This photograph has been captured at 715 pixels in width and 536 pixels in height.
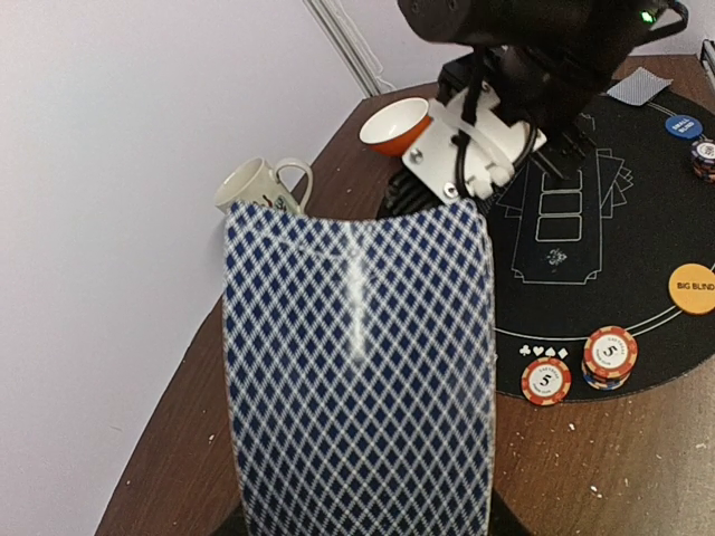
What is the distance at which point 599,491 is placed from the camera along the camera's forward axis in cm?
19.5

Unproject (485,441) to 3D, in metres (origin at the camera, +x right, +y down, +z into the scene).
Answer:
(0.021, 0.030, 0.062)

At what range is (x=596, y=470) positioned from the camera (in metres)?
0.206

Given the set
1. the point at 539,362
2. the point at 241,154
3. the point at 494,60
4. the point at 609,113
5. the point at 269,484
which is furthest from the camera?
the point at 241,154

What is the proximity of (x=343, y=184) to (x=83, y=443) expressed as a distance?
0.598 m

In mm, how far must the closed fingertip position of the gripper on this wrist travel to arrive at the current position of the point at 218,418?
404

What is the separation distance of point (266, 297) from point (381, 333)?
0.075 feet

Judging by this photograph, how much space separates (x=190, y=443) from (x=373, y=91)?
0.819m

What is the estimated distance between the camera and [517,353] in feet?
0.952

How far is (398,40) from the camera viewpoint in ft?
2.293

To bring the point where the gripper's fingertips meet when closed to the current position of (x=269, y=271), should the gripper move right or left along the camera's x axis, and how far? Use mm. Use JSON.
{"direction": "left", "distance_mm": 20}

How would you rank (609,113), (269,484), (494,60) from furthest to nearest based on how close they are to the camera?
(609,113), (494,60), (269,484)

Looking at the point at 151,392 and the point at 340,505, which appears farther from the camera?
the point at 151,392

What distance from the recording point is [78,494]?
41.0 cm

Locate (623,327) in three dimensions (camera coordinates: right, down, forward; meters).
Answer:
(0.203, 0.039, 0.250)

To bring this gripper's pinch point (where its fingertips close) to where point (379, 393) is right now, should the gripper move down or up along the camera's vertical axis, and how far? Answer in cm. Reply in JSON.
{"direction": "up", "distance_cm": 3.1}

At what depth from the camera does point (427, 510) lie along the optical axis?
60mm

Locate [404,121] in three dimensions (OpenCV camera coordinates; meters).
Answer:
(0.058, -0.250, 0.559)

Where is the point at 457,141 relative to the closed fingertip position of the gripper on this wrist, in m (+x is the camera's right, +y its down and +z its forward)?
(0.044, -0.121, 0.082)

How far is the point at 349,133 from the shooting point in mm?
719

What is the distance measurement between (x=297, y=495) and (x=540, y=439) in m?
0.242

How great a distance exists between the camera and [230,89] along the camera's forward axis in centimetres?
57.7

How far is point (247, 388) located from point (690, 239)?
367 mm

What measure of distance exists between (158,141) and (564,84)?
1.839 ft

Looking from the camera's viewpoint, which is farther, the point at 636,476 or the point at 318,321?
the point at 636,476

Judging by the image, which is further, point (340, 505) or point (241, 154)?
point (241, 154)

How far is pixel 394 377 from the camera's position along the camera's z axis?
0.067 meters
